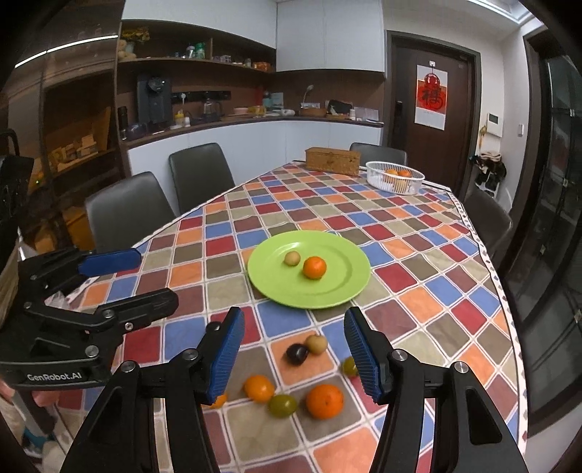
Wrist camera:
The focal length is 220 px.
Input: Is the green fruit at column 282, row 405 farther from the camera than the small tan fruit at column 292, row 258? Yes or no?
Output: No.
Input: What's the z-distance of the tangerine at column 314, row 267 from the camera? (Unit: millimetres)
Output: That's 373 millimetres.
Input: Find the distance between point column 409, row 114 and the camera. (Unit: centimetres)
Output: That's 177.5 centimetres.
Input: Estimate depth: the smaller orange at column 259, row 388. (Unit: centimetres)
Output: I'd estimate 20.8 centimetres.
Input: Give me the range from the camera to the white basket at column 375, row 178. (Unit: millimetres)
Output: It's 846 millimetres away.
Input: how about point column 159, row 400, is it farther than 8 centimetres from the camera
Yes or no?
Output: Yes.
